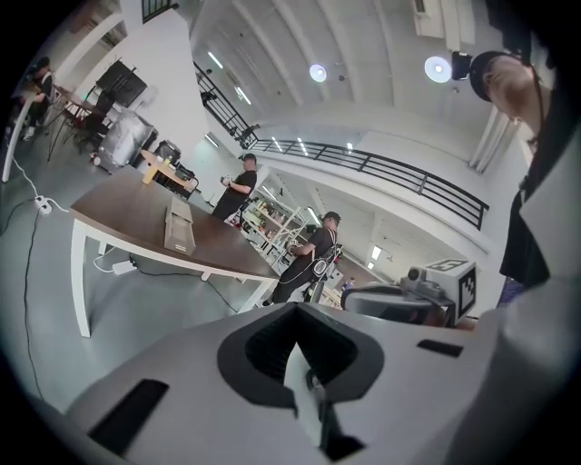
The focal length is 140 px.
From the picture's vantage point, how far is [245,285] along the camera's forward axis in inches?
81.78

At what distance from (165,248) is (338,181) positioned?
2699 mm

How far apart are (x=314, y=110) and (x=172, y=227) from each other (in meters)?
6.10

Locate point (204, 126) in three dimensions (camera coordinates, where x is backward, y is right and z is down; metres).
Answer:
(-2.759, -2.383, -2.904)

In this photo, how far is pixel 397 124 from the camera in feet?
8.18

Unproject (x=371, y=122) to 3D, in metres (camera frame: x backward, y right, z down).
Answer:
(-2.946, 2.232, -3.193)

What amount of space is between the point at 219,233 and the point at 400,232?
3.38m

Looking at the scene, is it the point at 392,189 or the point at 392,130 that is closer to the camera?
the point at 392,189

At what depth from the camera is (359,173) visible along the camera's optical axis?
2287mm

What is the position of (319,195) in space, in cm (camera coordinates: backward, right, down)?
(-385.5, 74.9, -111.5)

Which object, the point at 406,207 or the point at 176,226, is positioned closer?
the point at 176,226

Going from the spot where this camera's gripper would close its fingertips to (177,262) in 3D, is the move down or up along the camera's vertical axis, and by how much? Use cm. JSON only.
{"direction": "down", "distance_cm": 5.8}

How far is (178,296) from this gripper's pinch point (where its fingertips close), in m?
1.48

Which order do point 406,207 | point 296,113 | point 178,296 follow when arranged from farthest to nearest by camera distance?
point 296,113
point 406,207
point 178,296

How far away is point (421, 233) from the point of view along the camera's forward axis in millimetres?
1698

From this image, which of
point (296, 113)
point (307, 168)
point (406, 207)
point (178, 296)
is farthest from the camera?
point (296, 113)

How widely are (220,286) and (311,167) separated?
2842 millimetres

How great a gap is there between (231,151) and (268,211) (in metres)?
3.62

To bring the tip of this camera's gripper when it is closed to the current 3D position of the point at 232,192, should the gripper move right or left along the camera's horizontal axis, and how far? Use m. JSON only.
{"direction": "left", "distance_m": 0.926}

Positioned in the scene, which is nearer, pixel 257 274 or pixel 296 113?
pixel 257 274

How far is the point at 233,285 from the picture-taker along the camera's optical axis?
6.030 ft

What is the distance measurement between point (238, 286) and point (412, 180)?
3599 millimetres

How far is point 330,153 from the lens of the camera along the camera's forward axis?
3.23m

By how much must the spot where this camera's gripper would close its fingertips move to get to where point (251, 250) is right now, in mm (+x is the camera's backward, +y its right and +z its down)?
(-1046, -373, 86)

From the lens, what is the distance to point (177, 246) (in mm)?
404

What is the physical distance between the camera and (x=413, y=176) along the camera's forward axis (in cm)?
201.2

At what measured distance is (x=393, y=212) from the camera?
1.86 m
